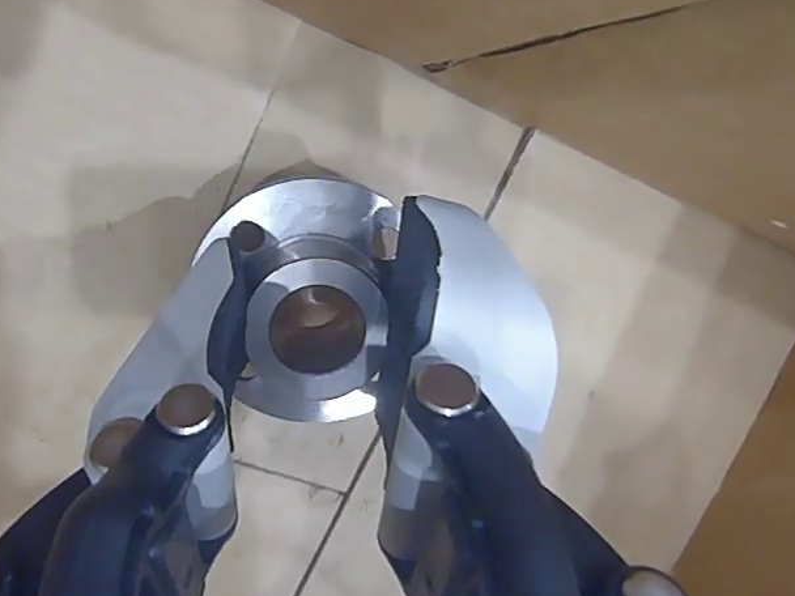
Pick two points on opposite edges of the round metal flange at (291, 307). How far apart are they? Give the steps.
Real span ≈ 5.0 cm
Opposite edges: (281, 418), (304, 176)
Span in pixels = √((304 − 281)² + (418 − 176)²) = 243 px
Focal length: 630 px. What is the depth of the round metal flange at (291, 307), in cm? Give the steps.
Depth = focal length × real span ÷ span in pixels = 630 × 5.0 ÷ 243 = 13.0 cm
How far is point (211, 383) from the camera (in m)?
0.091
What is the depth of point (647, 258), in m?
0.170
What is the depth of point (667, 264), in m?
0.171
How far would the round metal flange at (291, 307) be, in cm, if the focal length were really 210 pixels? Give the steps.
Depth = focal length × real span ÷ span in pixels = 210 × 5.0 ÷ 243 = 4.3 cm
